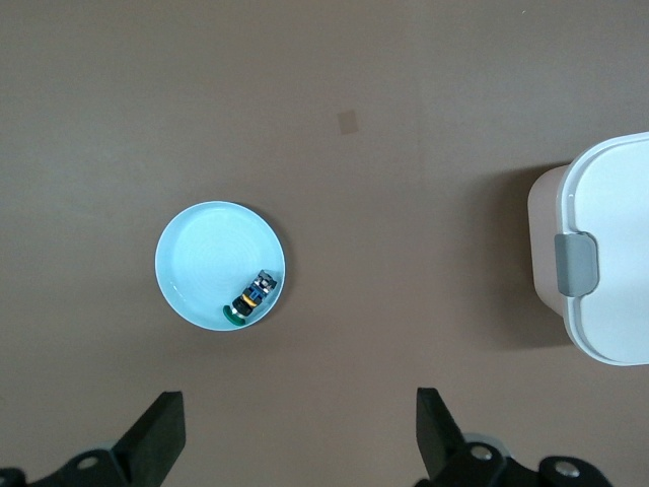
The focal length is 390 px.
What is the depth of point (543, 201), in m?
0.451
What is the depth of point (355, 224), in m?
0.551
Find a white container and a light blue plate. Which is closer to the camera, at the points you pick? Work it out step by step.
White container: pixel (586, 205), depth ≈ 38.3 cm
Light blue plate: pixel (215, 248), depth ≈ 56.2 cm
Comparison: 38.3 < 56.2
Closer: white container
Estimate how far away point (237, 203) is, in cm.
55.5
